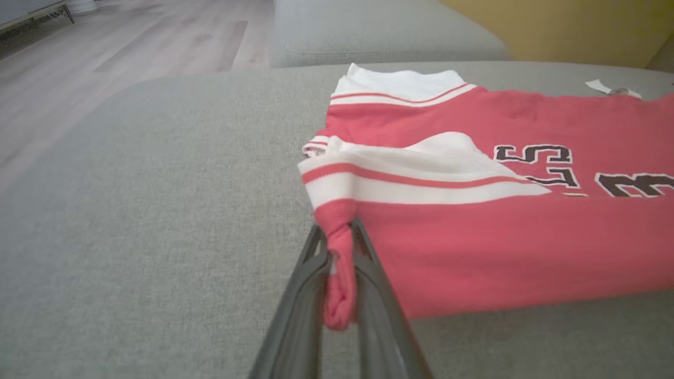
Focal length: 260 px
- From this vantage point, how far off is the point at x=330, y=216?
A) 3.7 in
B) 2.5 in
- A
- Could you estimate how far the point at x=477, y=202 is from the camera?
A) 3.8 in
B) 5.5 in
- B
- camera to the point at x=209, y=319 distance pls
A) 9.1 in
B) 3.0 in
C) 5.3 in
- C
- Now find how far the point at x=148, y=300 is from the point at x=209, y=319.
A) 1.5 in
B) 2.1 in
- A
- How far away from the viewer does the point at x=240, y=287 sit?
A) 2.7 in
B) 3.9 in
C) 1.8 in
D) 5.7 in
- D
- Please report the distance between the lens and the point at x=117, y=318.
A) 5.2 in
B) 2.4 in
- A
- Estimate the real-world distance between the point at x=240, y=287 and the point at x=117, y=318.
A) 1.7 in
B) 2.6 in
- B
